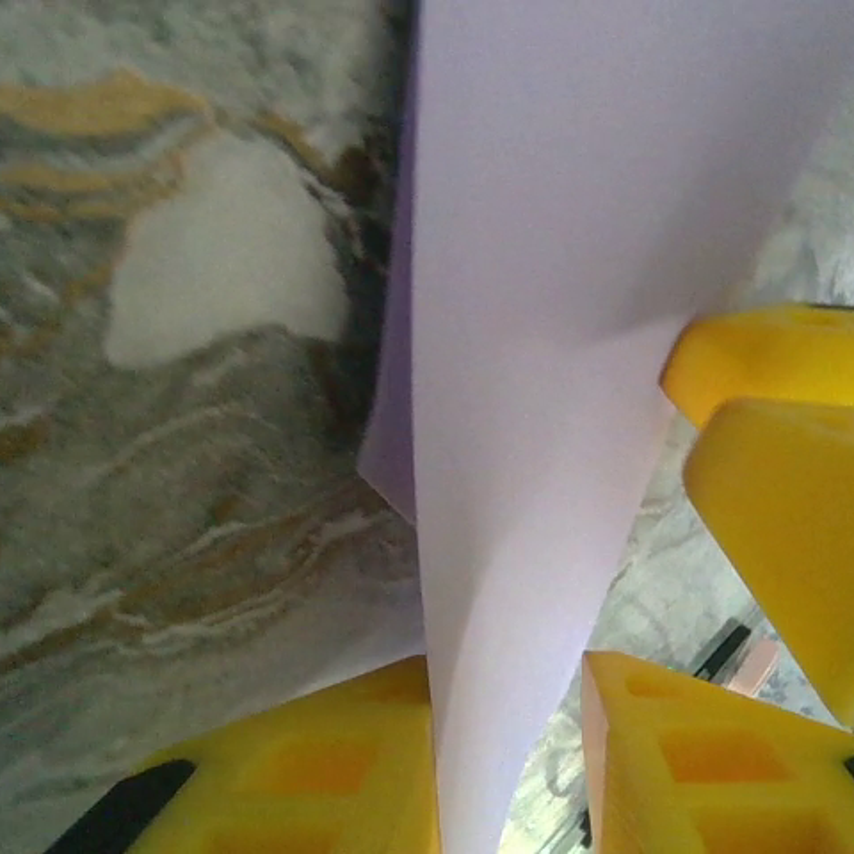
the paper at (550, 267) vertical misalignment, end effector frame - 5 centimeters up.
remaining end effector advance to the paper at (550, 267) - 2 centimeters.
